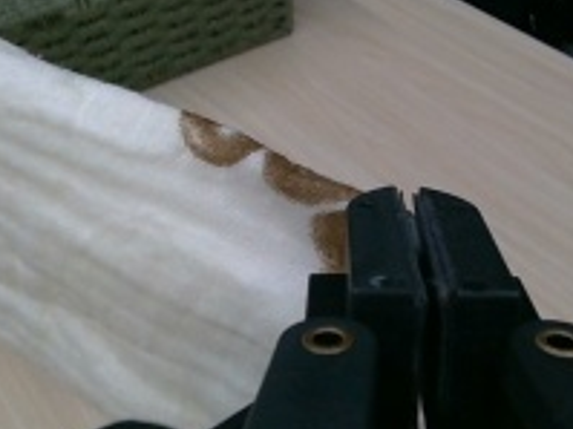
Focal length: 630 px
Prompt: Compare the depth of point <502, 33> and point <410, 315>; which is closer to the camera? Reply in plain English.
Response: That would be point <410, 315>.

Prompt: Tell me the distance from the viewpoint to point <539, 231>. In inches, please. Round it. Reply in plain English.
Response: Point <539, 231> sits about 13 inches away.

Prompt: Looking at this photo, what's the depth of point <418, 421>? In inches, please. Round it. Reply in plain English.
Response: It's about 3 inches away.

Prompt: Roughly how far is point <269, 321> from point <418, 421> in the actual scene? In inches, please. Round it. Reply in plain English.
Response: Roughly 2 inches in a straight line.

Prompt: How far away from the viewer does point <318, 260> sit? In inches, please. Round it. Reply in plain English.
Response: Point <318, 260> sits about 5 inches away.

